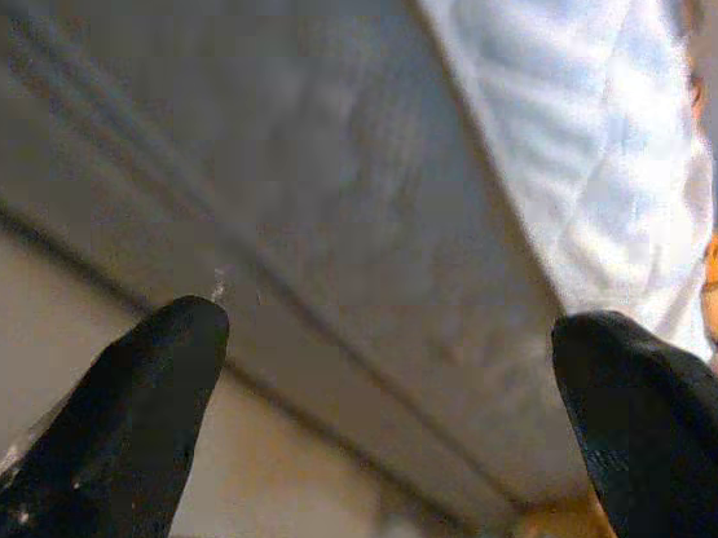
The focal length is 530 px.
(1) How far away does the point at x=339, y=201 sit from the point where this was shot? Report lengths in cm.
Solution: about 39.2 centimetres
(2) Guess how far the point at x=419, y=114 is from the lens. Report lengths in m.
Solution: about 0.308 metres
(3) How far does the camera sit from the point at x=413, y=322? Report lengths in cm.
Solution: about 51.6 centimetres
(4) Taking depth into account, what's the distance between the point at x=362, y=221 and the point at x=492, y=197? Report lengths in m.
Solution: about 0.102 metres
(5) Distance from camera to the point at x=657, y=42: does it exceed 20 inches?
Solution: no
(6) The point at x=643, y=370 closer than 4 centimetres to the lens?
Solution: no
